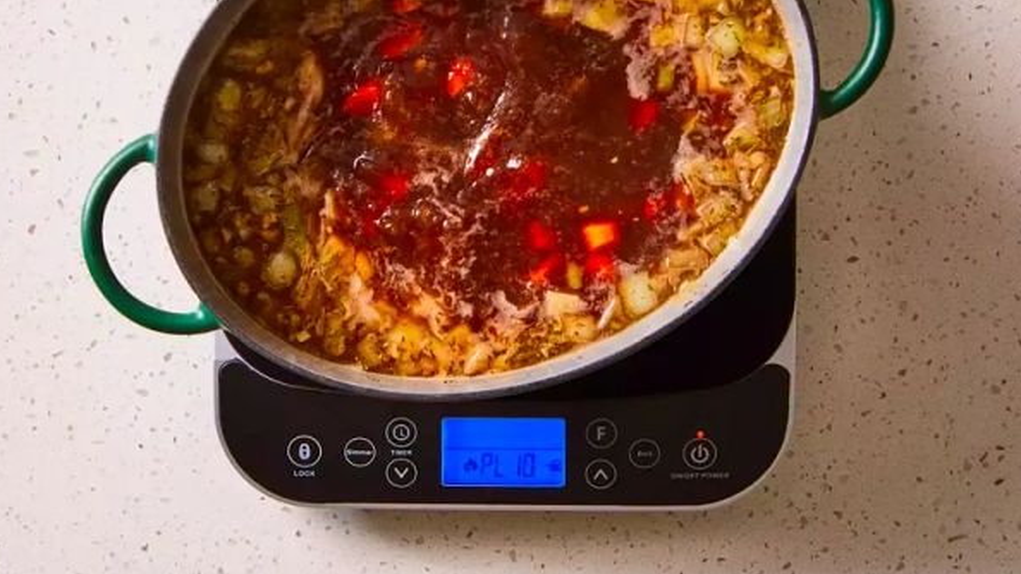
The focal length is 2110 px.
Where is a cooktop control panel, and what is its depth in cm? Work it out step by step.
Position in the image: (506, 447)
Edges: (222, 437), (779, 447)
Apparent size = √((779 - 222)² + (447 - 437)²) = 557 px
Actual size ≈ 29.2 cm
Depth = focal length × actual size / apparent size = 2110 × 29.2 / 557 = 110.6 cm
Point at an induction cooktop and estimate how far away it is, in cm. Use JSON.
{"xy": [586, 420], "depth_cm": 110.4}
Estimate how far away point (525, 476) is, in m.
1.108
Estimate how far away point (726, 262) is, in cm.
105.4
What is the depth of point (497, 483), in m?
1.108
